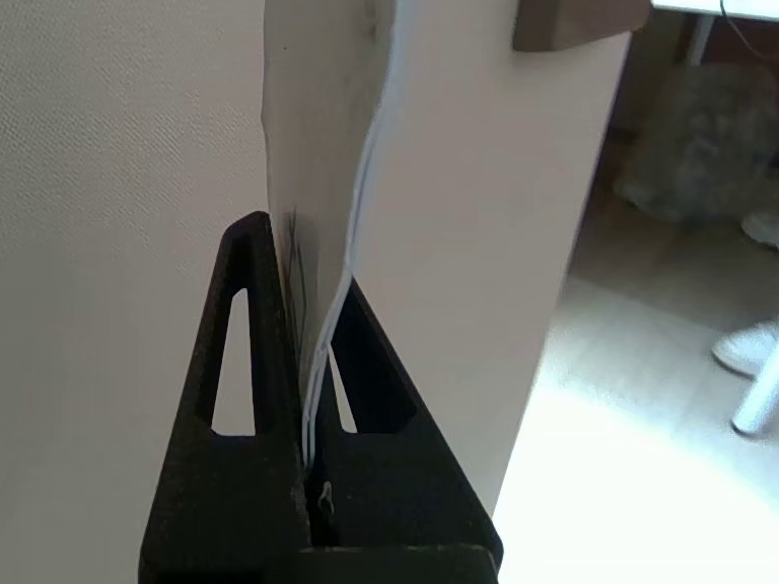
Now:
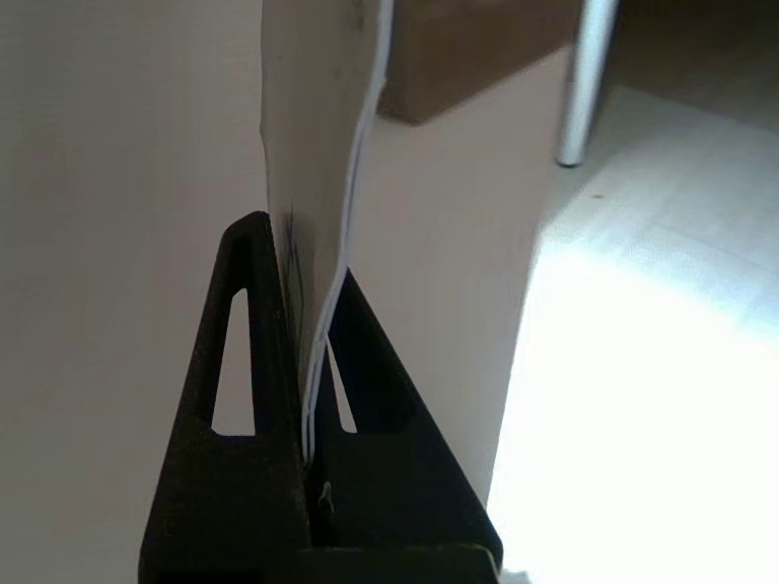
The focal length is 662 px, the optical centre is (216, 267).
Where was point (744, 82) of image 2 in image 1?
[628, 268]
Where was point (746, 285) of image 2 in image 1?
[655, 431]
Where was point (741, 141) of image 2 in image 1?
[633, 313]
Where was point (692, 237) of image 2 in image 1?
[605, 388]
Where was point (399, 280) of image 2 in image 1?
[483, 238]
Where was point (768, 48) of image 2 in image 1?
[642, 244]
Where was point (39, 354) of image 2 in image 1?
[259, 171]
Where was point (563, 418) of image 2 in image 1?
[511, 545]
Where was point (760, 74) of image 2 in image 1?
[639, 263]
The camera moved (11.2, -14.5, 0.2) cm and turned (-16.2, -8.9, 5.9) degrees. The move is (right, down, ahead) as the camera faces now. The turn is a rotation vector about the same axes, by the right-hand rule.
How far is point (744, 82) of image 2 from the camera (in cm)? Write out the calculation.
Match in image 1: (628, 268)
Lens distortion: too large to triangulate
Depth ≈ 130.7 cm
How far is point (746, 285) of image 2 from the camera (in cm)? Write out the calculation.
Match in image 1: (655, 431)
Lens distortion: too large to triangulate
Depth ≈ 105.8 cm
